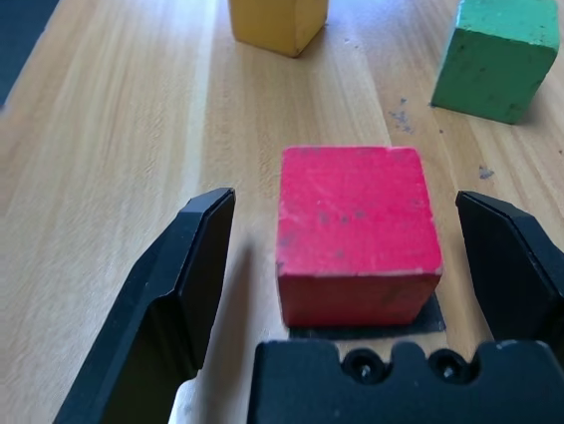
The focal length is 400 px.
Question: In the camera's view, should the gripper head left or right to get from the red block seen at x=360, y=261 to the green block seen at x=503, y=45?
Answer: Right.

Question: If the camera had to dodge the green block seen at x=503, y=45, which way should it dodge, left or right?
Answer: Left.

